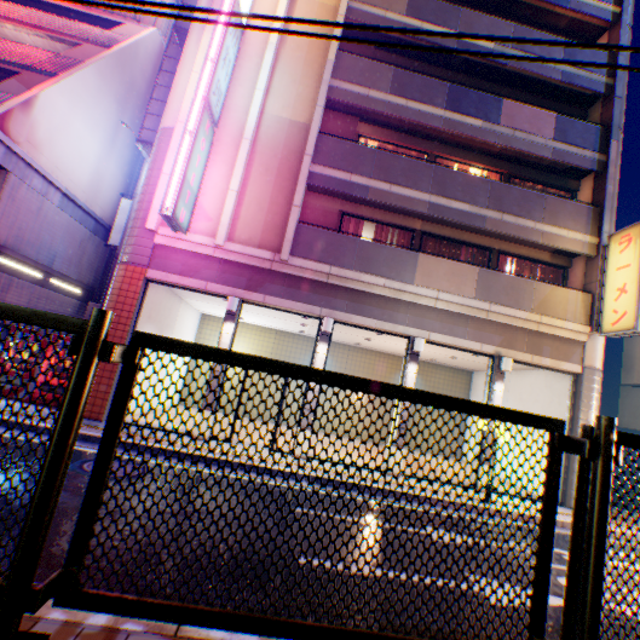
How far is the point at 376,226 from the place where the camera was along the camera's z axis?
14.1 metres

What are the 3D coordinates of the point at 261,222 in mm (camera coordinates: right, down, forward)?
(-1788, -3056, 12173)

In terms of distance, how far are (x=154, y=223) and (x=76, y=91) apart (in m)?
6.92

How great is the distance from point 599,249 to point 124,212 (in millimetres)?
18420

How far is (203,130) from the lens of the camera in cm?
1105

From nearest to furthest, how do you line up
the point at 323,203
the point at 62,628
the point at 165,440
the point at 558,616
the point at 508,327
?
the point at 62,628 < the point at 558,616 < the point at 165,440 < the point at 508,327 < the point at 323,203

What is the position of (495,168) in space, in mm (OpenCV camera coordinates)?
(6689, -5757, 14455)

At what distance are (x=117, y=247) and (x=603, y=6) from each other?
853 inches

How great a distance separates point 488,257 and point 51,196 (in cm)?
1573

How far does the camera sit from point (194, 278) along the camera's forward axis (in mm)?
11780

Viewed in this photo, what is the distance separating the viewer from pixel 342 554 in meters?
5.80

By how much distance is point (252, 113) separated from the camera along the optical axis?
1234 cm

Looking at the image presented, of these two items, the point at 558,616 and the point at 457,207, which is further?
the point at 457,207

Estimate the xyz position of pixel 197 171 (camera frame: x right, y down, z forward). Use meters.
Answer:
(-3.48, -4.27, 11.30)

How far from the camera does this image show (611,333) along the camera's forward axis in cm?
1132

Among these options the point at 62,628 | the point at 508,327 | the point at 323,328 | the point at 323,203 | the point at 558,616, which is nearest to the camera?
the point at 62,628

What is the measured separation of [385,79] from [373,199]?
4358mm

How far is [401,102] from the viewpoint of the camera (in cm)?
1300

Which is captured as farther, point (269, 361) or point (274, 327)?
point (274, 327)

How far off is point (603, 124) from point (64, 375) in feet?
66.2

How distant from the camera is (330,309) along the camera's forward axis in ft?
39.3

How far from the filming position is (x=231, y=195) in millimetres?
11889

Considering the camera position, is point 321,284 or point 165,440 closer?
point 165,440
